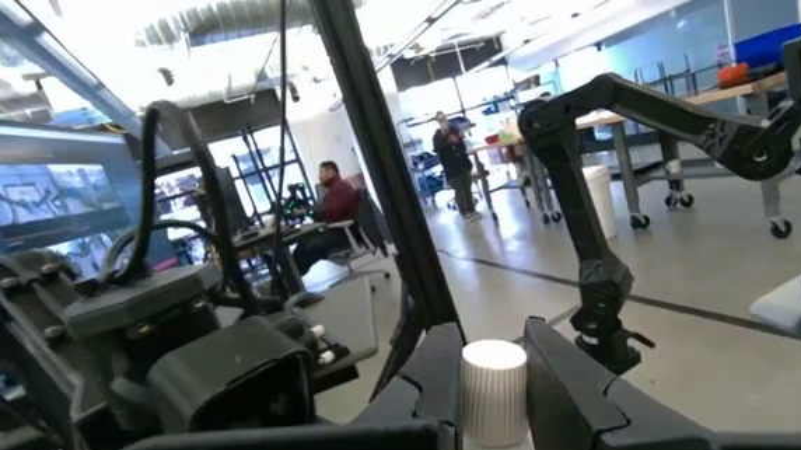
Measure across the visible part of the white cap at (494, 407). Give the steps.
Real size: about 2.1 cm
Edges: (493, 341), (495, 446)
Size in pixels = sqrt((495 - 493)^2 + (446 - 341)^2) = 105 px
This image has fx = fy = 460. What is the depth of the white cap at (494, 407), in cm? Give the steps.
Distance = focal length * real size / size in pixels = 460 * 2.1 / 105 = 9.2 cm
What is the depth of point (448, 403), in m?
0.066
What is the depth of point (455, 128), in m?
5.176
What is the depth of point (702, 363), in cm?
188.2
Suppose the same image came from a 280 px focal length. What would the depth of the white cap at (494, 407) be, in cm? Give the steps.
Distance = focal length * real size / size in pixels = 280 * 2.1 / 105 = 5.6 cm
